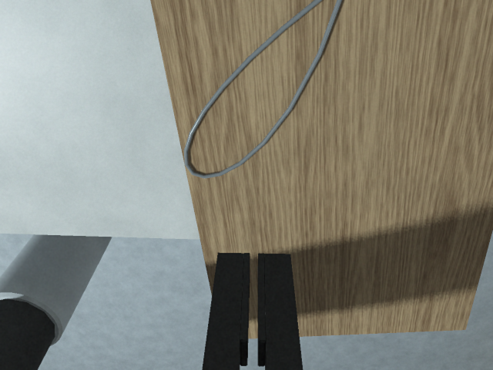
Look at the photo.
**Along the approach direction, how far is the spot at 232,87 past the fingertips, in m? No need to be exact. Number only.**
0.20

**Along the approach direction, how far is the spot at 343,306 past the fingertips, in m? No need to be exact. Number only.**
0.20

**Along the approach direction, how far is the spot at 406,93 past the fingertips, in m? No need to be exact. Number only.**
0.20

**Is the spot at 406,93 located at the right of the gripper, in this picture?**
yes

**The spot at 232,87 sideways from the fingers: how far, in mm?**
left by 18

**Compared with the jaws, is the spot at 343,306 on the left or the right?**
right

